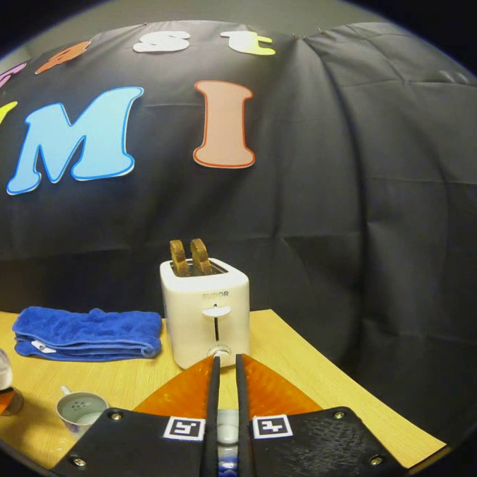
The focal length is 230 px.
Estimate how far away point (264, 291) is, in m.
0.575
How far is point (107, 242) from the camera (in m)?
0.444
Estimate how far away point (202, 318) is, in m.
0.290
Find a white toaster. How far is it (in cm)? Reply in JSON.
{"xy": [206, 299], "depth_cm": 28.7}
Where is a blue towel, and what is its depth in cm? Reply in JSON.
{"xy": [97, 336], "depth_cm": 34.4}
